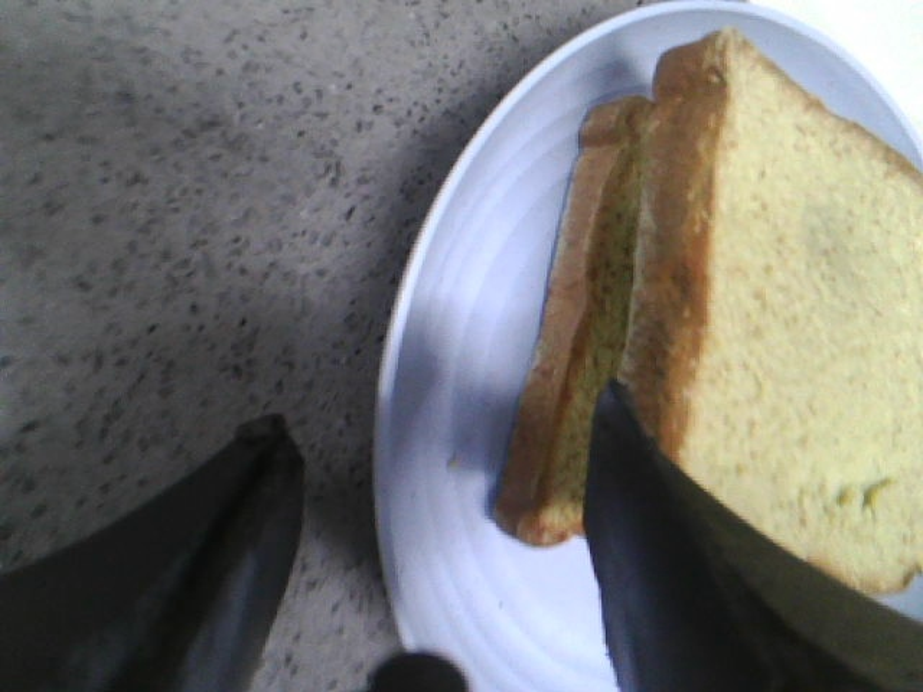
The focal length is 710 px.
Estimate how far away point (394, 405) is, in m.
0.153
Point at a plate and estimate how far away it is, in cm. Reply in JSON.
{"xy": [482, 599], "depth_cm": 18.5}
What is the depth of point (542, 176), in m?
0.186
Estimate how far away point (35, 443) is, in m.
0.144
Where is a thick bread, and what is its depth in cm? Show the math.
Location: (584, 317)
Endpoints: (533, 542), (632, 97)
Size in pixels = √((632 - 533)² + (542 - 97)²) = 456 px
True size ≈ 11.7 cm
Depth = focal length · true size / size in pixels = 710 · 11.7 / 456 = 18.2 cm
